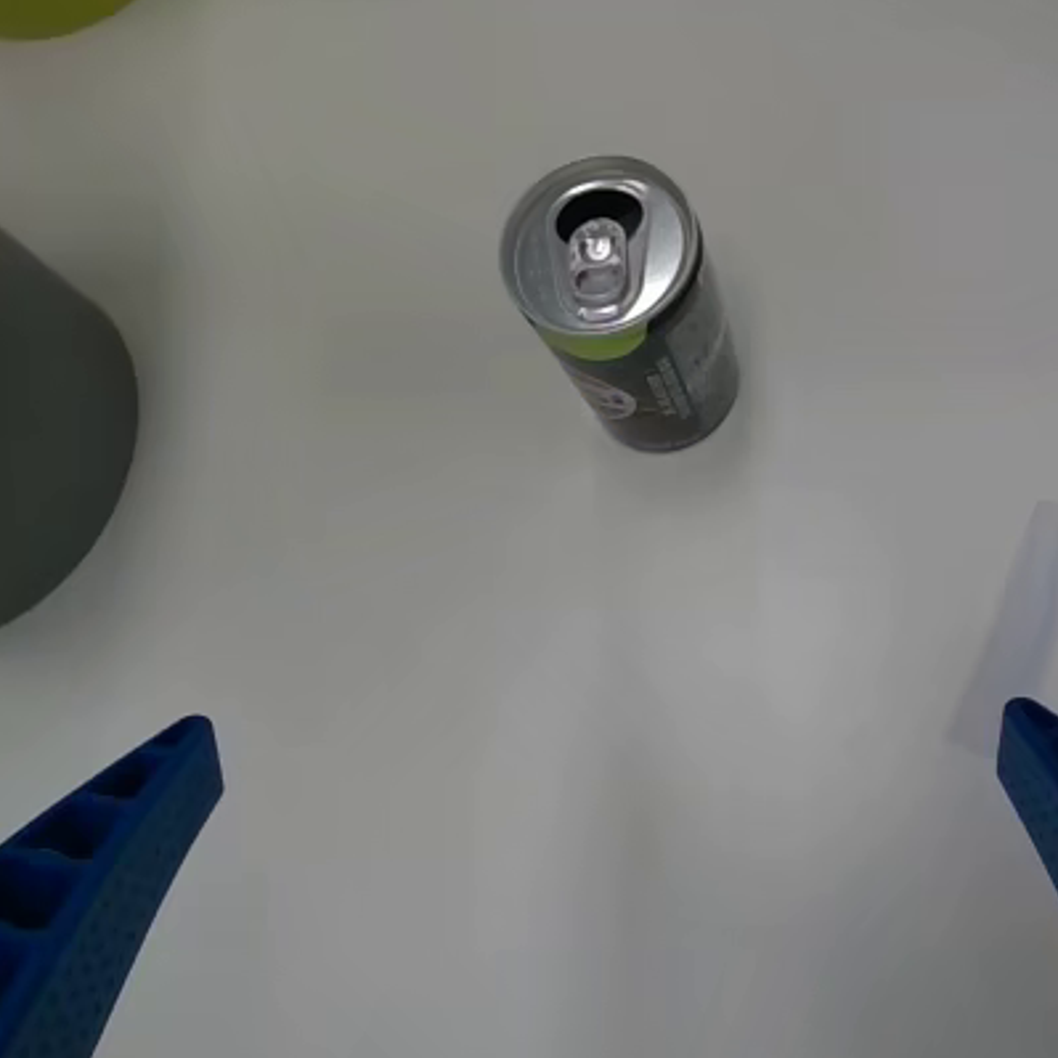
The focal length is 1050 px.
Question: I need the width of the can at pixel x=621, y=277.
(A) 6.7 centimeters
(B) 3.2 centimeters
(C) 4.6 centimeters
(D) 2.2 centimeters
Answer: C

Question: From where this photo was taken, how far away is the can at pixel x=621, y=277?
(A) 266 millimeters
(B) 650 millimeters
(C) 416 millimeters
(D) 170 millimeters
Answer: A

